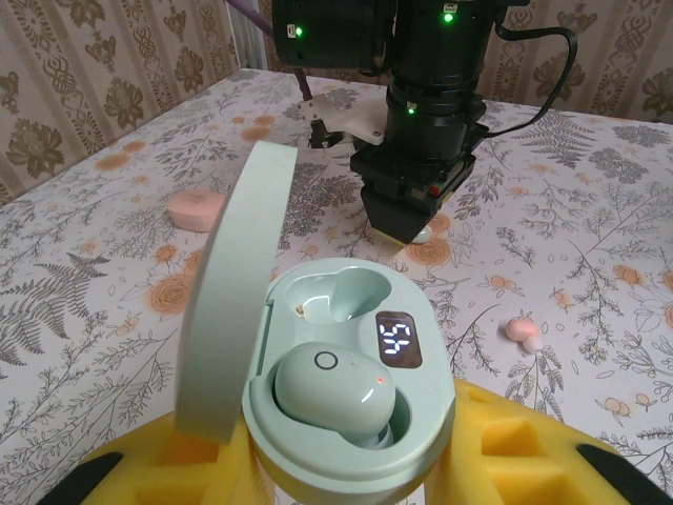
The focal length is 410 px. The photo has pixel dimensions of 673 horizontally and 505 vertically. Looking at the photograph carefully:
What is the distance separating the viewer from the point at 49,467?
0.793 feet

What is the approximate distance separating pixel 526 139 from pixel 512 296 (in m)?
0.271

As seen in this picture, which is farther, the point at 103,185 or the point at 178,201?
the point at 103,185

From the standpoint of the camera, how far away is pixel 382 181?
289 mm

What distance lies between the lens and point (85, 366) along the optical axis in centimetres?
29.2

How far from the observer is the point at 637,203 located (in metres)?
0.401

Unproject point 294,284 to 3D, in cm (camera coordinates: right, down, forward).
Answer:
(-1.1, 0.8, 9.8)

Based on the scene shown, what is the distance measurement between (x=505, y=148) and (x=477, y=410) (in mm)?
480

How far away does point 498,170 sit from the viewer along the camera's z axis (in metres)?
0.457

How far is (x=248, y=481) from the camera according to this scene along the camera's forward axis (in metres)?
0.063

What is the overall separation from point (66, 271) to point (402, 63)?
0.335 meters

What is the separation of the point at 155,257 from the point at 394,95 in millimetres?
256

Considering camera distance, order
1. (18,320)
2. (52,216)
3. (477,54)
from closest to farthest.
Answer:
(477,54) < (18,320) < (52,216)

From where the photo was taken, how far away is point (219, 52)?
0.730 metres

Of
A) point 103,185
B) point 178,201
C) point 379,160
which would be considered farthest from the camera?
point 103,185

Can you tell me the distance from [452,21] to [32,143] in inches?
20.30

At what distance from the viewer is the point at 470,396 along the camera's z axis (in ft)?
0.254

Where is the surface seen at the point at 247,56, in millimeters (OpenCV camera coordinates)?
(-175, -373, 773)

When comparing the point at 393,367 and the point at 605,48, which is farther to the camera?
the point at 605,48

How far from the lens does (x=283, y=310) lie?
0.090 m

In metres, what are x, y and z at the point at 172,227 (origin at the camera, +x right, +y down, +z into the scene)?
(-0.166, -0.025, 0.406)

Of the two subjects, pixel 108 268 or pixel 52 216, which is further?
pixel 52 216

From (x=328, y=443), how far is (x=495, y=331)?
263 millimetres
